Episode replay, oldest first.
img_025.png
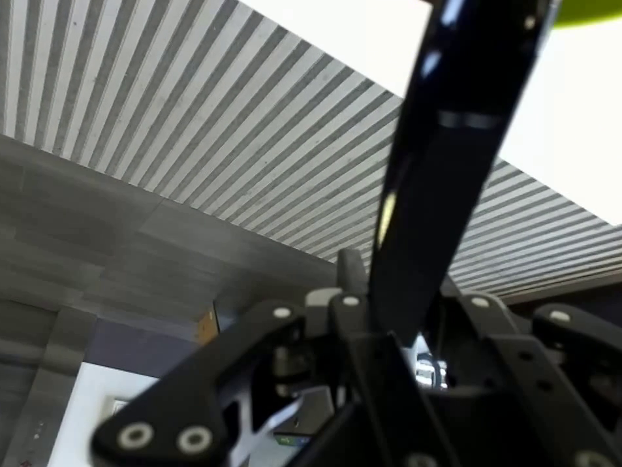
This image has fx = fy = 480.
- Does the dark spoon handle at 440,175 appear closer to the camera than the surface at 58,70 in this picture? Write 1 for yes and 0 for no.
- 1
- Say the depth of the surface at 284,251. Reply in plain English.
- The distance between the lens and the surface at 284,251 is 2.65 m.
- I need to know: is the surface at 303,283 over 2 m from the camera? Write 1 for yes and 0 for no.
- 1
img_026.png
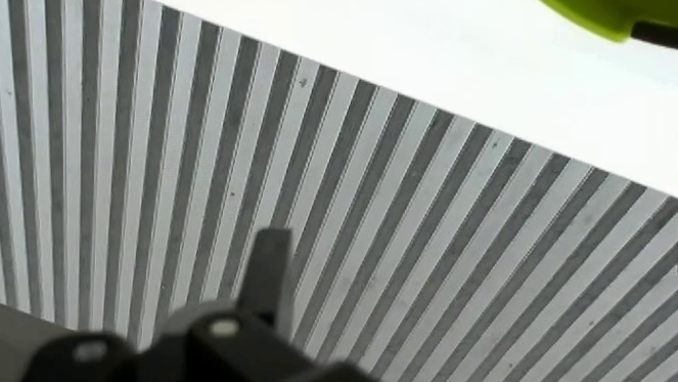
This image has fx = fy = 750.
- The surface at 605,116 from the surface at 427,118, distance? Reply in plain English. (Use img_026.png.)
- The straight-line distance between the surface at 605,116 and the surface at 427,118 is 0.09 m.
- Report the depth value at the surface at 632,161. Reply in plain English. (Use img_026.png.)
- The surface at 632,161 has a depth from the camera of 0.36 m.
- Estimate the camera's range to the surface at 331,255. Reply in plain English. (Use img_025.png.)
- The distance between the camera and the surface at 331,255 comes out to 2.64 m.
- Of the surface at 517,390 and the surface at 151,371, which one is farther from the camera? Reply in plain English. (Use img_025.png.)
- Of the surface at 151,371 and the surface at 517,390, the camera is farther from the surface at 151,371.
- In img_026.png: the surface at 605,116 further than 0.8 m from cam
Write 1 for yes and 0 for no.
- 0
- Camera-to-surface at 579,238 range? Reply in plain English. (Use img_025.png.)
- The z-distance from the camera to the surface at 579,238 is 2.11 m.
